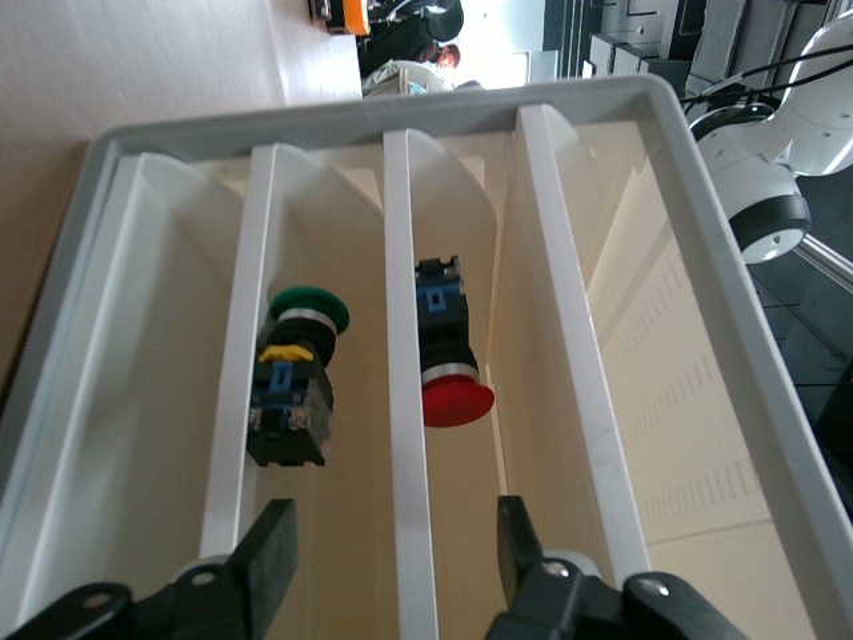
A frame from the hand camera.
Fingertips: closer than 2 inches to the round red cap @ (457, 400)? Nope
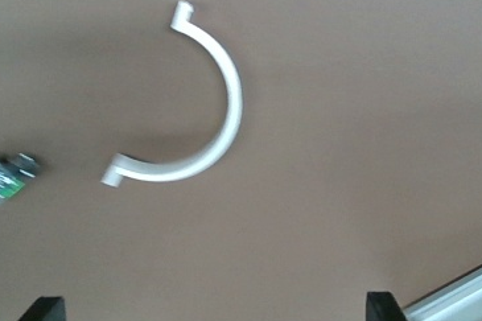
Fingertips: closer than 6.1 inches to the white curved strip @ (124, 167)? Nope
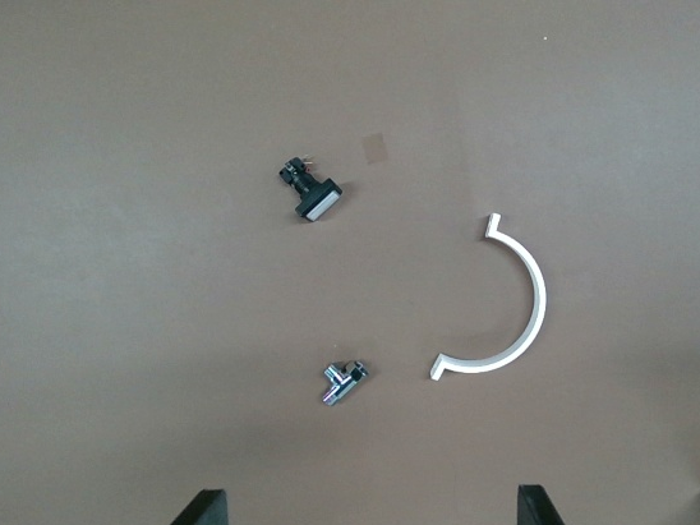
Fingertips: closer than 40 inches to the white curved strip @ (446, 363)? Yep
